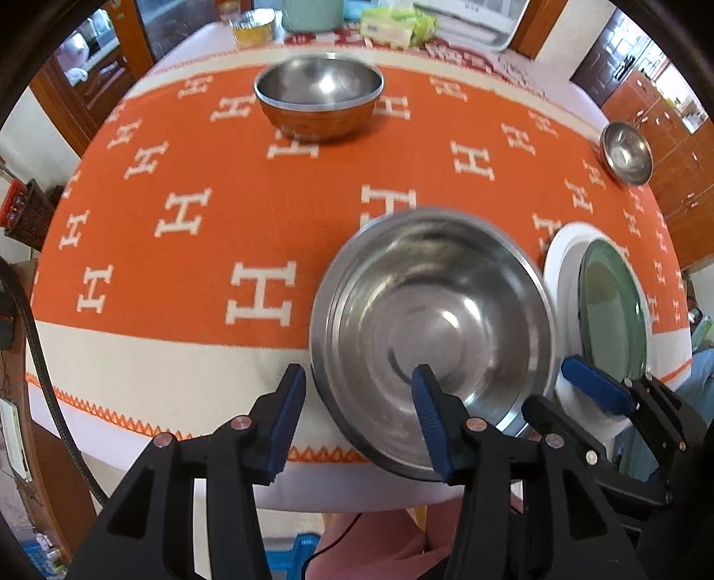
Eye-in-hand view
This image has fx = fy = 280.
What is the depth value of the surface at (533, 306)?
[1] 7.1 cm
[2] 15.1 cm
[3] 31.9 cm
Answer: [2] 15.1 cm
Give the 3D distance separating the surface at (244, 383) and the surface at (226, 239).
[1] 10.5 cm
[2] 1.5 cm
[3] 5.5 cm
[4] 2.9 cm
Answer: [1] 10.5 cm
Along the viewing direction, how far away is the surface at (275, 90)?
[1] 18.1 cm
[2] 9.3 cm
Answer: [1] 18.1 cm
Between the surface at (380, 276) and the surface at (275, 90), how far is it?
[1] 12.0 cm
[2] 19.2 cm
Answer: [2] 19.2 cm
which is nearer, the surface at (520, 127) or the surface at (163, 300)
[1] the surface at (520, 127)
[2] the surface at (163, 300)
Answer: [2] the surface at (163, 300)
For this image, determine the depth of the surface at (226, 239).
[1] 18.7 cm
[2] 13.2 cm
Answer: [1] 18.7 cm
